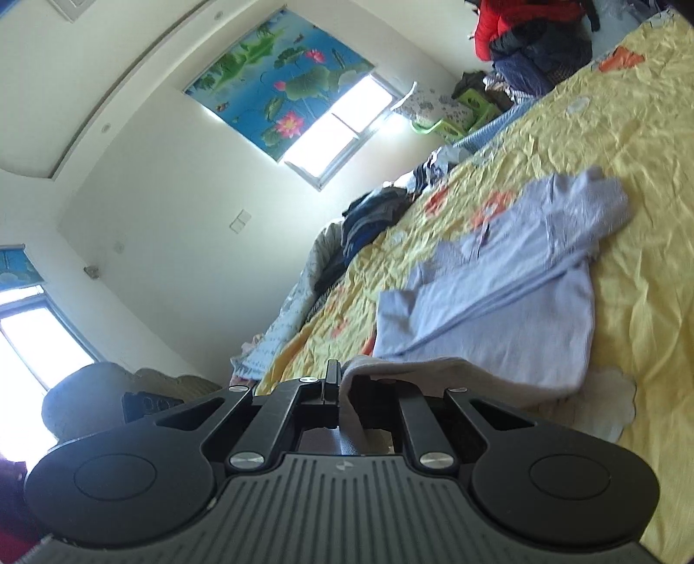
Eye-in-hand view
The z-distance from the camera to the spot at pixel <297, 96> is 225.4 cm.
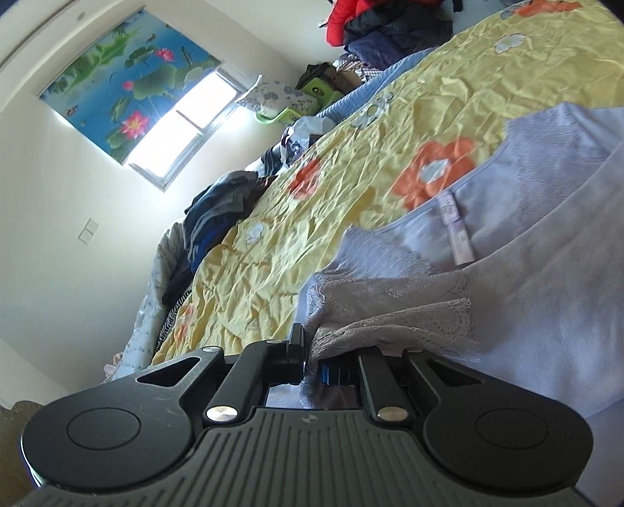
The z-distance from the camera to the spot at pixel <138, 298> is 183.1 cm.
